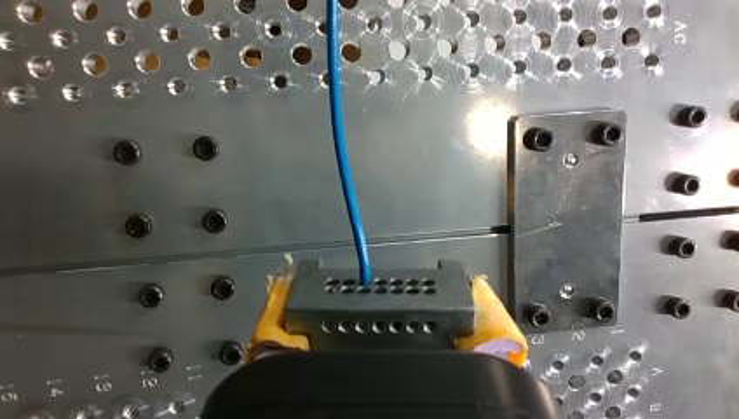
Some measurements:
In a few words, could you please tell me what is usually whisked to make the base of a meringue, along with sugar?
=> Egg whites
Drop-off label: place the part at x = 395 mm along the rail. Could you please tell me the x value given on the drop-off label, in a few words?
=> 395 mm
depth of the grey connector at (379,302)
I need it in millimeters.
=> 113 mm
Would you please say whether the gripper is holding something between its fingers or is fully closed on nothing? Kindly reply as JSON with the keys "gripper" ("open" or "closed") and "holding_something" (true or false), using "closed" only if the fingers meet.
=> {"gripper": "open", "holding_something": true}
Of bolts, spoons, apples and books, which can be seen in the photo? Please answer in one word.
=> Bolts
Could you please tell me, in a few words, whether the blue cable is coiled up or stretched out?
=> Stretched out
